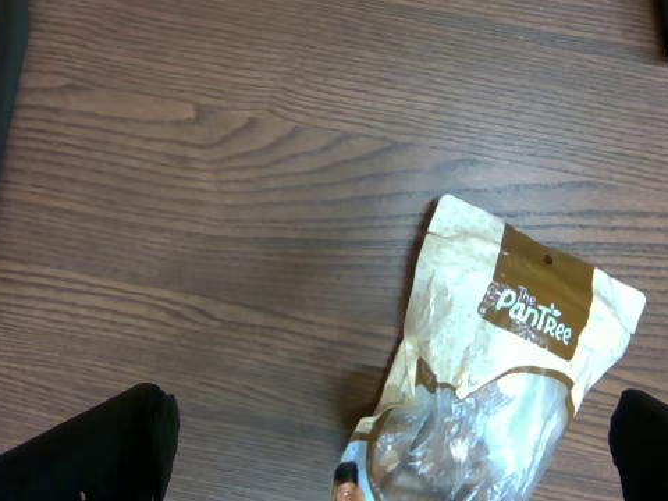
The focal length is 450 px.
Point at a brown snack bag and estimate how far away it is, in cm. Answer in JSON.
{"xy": [521, 317], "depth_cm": 26.0}
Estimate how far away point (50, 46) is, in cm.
29.7
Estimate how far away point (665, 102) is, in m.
0.297
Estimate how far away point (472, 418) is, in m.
0.266
